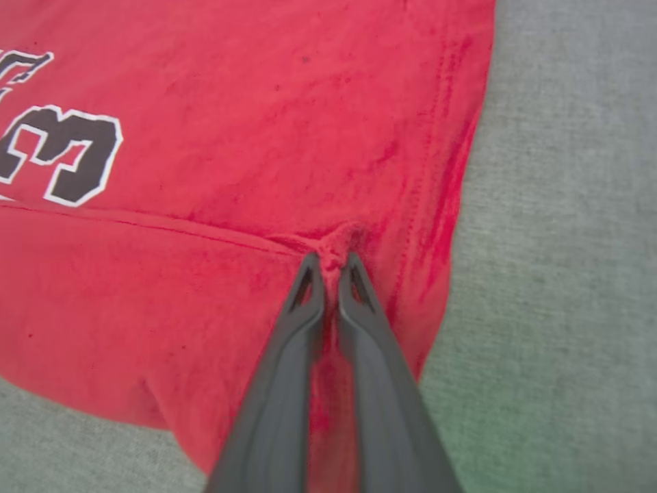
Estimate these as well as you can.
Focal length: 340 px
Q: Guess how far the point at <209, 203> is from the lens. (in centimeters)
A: 12.7 centimeters
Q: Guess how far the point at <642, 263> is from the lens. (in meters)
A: 0.104 meters
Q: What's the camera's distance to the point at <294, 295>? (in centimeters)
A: 8.7 centimeters
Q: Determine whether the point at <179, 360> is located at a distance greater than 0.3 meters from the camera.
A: no
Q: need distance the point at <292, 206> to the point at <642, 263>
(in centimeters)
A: 11.6 centimeters
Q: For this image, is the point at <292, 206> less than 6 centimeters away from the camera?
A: no
